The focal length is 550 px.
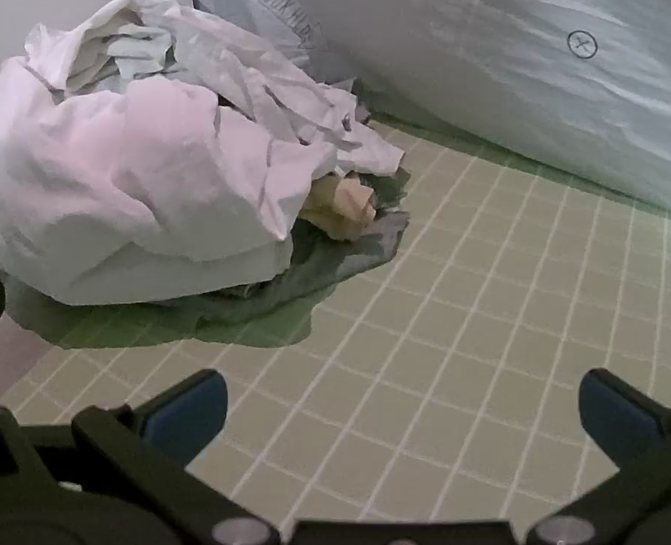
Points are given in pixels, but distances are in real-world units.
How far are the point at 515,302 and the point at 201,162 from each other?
26.5 centimetres

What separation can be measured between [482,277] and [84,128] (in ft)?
1.100

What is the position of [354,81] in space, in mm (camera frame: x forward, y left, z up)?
(647, -20, 232)

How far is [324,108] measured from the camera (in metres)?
0.438

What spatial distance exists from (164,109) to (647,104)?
41.8cm

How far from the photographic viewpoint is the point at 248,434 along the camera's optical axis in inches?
13.78

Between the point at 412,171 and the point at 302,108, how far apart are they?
0.643 ft

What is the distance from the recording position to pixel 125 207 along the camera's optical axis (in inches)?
12.64

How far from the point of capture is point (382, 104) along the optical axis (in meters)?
0.664

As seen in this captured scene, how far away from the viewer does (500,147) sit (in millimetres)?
618

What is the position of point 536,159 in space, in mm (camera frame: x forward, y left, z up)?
(573, -220, 125)

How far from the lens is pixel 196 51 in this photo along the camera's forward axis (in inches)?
15.28

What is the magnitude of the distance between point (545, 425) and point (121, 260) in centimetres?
29.7

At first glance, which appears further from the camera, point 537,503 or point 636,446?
point 537,503

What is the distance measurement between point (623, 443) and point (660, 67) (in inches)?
17.70

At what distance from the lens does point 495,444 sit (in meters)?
0.330

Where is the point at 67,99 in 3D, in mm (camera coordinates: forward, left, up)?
(368, 205, 124)

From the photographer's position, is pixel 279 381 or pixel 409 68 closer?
pixel 279 381

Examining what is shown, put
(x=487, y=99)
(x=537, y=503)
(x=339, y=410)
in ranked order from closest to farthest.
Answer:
(x=537, y=503)
(x=339, y=410)
(x=487, y=99)

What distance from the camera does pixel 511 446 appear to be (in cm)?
32.8

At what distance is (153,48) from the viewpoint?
1.297 feet

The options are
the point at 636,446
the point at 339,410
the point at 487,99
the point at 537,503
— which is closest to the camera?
the point at 636,446

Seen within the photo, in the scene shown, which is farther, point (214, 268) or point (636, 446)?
point (214, 268)
